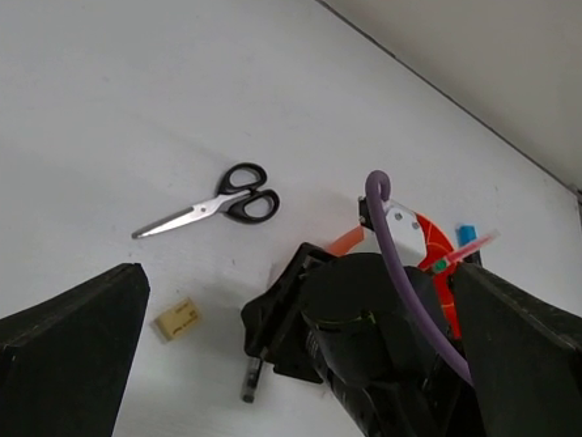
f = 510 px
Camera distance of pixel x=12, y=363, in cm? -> 8.7 cm from the camera.
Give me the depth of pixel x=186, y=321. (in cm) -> It's roughly 43.2 cm from the lens.
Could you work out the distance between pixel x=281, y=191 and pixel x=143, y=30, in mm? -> Around 216 mm, point to point.
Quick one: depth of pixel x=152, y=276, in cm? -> Close to 44.1 cm.
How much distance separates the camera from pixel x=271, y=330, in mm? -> Its depth is about 397 mm.
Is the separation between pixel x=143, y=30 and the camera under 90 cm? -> yes
